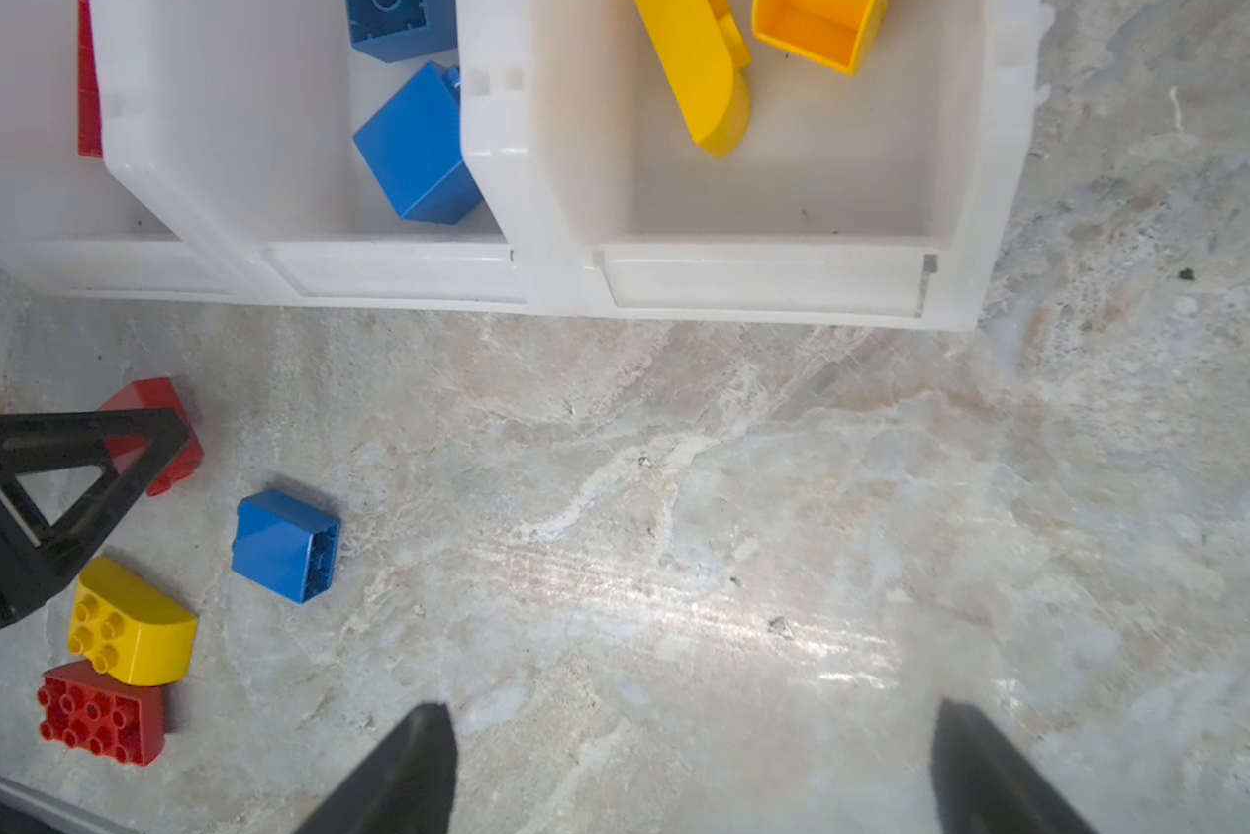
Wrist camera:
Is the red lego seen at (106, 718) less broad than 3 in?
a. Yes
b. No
a
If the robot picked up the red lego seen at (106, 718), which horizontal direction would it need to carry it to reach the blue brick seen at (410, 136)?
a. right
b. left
a
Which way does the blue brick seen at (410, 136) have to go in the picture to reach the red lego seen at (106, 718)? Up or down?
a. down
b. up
a
